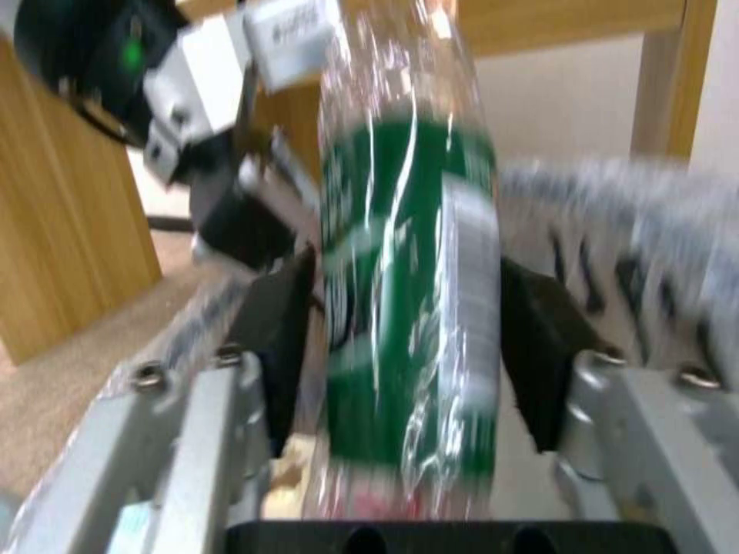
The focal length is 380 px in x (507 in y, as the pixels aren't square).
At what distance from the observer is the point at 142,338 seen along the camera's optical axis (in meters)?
0.875

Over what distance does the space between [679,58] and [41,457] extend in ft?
3.066

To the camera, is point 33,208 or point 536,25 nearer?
point 536,25

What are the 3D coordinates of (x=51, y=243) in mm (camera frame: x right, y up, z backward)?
(-763, 59, -882)

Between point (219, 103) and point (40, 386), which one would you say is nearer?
point (219, 103)

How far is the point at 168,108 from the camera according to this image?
5.93 inches

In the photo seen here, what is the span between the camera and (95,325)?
0.964m

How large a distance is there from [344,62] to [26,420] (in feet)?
3.045

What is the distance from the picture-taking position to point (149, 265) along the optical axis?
3.546ft

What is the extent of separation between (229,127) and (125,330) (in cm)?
95.8

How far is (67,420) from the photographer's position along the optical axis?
27.48 inches

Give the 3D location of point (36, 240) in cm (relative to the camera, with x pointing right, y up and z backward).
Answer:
(-77.6, 6.3, -85.9)

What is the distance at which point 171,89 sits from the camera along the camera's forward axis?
5.90 inches

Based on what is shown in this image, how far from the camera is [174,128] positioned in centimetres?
15.2

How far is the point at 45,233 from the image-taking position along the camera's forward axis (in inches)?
34.31

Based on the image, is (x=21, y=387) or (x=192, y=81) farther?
(x=21, y=387)

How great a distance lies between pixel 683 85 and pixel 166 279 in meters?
1.187
